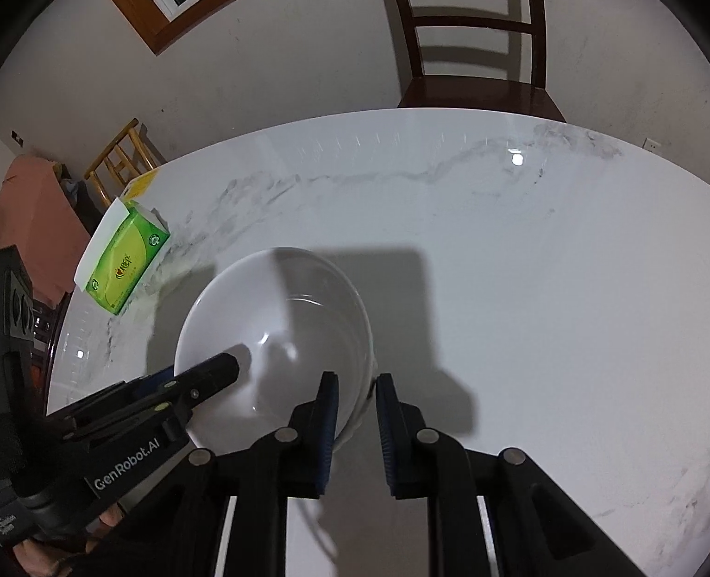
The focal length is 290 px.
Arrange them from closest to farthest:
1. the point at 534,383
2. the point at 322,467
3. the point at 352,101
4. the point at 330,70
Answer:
the point at 322,467
the point at 534,383
the point at 330,70
the point at 352,101

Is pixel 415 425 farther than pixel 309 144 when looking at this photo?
No

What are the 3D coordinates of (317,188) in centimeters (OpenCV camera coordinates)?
(-3.5, -9.2, 24.9)

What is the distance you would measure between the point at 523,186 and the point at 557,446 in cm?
18.9

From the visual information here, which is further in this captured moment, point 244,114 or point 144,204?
point 244,114

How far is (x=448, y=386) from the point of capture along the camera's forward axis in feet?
0.486

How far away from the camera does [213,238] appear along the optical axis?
0.877 ft

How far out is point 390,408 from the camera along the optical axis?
0.090 meters

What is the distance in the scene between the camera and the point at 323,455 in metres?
0.068

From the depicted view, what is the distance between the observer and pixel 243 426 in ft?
0.473

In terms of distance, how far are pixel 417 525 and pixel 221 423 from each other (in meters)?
0.127

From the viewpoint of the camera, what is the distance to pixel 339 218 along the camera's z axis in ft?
0.736

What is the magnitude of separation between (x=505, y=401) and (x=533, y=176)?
0.179 m

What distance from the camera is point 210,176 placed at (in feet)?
1.095

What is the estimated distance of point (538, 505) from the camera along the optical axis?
0.140ft

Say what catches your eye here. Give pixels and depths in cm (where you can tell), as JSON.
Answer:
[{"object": "dark wooden chair", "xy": [476, 54]}, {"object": "bowl", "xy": [273, 332], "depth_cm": 17.2}]

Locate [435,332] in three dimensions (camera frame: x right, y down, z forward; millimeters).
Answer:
(48, 26, 164)

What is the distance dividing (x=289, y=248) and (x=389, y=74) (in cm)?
83.7
